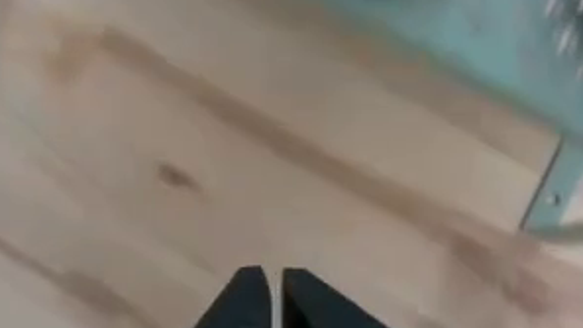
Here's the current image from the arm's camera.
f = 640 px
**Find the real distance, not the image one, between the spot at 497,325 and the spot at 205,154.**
160 mm

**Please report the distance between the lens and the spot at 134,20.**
315 mm

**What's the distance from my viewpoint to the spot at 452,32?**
185 mm

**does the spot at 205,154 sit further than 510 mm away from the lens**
no

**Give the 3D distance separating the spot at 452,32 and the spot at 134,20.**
182 mm

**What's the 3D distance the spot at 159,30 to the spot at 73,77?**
49 mm

